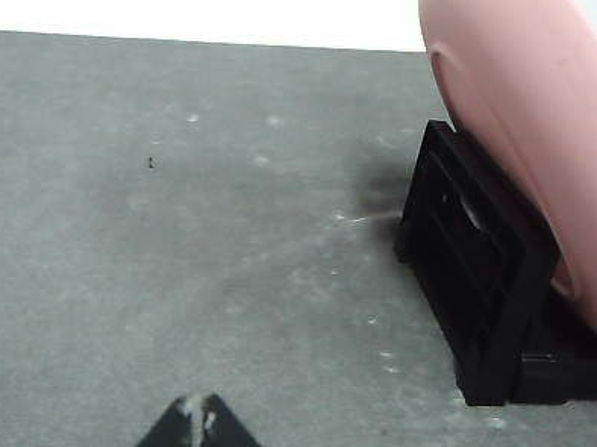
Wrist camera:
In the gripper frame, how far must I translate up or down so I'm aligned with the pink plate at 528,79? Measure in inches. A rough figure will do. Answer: up by 2
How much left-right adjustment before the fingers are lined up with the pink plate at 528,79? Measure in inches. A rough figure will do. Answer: right by 4
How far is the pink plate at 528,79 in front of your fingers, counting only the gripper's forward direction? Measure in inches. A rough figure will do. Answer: 5
